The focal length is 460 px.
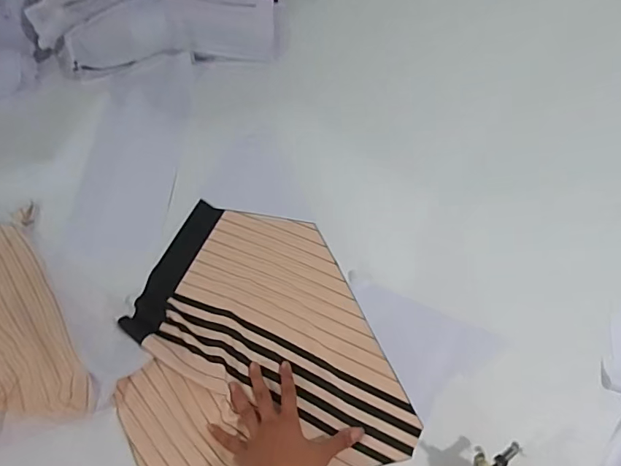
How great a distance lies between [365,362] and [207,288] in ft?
0.841

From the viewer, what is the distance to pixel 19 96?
38.61 inches

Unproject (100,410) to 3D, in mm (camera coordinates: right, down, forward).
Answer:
(-272, 233, 606)

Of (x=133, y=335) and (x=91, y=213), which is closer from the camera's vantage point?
(x=133, y=335)

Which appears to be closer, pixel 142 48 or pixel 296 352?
pixel 296 352

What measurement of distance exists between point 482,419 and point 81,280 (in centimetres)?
59.3

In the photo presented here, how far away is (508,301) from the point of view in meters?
0.627

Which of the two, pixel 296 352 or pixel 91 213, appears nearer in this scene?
pixel 296 352

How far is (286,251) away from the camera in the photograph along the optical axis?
2.302 ft

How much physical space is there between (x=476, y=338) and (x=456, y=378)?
0.211ft

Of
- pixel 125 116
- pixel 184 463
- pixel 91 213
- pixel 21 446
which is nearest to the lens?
pixel 184 463

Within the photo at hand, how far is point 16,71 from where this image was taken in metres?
1.010

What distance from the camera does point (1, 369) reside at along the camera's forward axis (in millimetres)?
638

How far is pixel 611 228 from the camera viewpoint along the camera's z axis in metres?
0.662

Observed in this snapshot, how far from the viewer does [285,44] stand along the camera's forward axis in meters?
0.939

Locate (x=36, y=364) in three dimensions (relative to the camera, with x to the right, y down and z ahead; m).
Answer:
(-0.367, 0.180, 0.640)

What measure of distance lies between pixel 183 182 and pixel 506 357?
574 millimetres

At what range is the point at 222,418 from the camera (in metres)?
0.581

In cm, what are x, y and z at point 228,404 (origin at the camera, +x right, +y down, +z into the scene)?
(-10.5, 22.3, 58.7)

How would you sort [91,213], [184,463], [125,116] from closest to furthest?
[184,463] → [91,213] → [125,116]

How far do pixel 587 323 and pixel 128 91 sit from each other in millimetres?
887

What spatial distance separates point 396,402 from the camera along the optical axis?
570 mm

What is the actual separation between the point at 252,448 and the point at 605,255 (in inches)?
22.06
